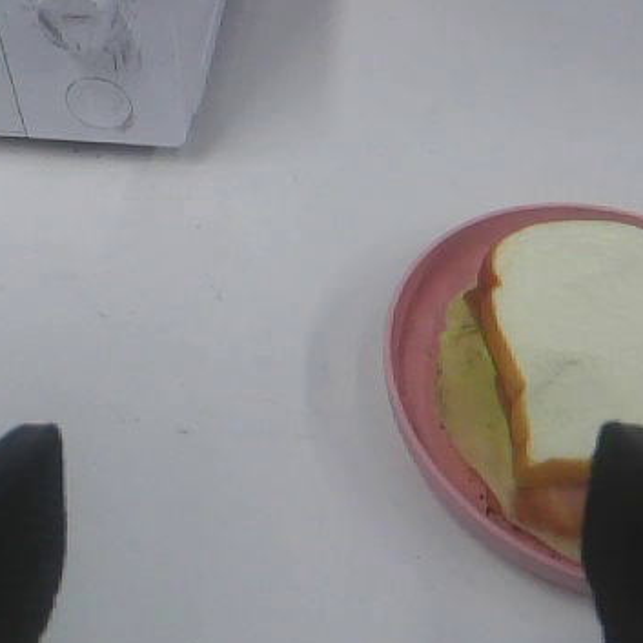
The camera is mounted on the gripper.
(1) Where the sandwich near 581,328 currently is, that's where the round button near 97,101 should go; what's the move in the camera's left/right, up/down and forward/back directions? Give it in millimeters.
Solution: right by 241 mm, then down by 118 mm, then back by 104 mm
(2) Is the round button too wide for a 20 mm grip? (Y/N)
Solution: Y
